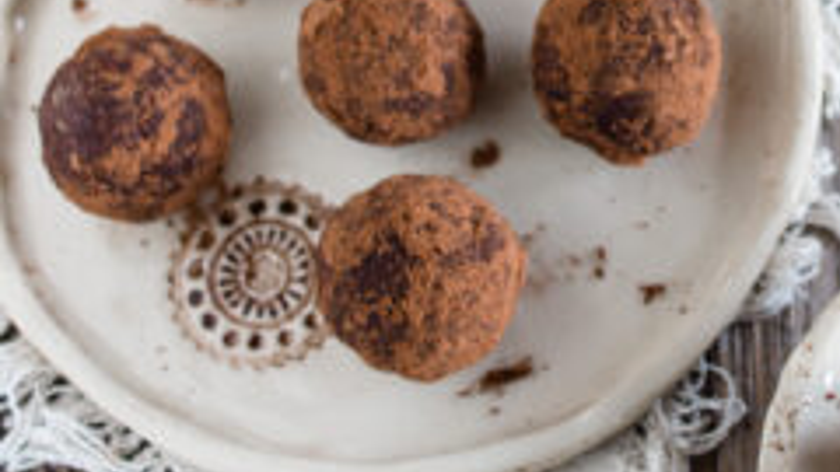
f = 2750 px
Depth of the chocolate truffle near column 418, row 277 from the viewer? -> ~405 millimeters
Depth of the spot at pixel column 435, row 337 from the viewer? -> ~406 millimeters
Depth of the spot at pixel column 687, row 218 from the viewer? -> ~435 millimeters
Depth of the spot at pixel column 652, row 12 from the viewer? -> ~417 millimeters
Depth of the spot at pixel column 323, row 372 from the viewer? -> ~429 millimeters
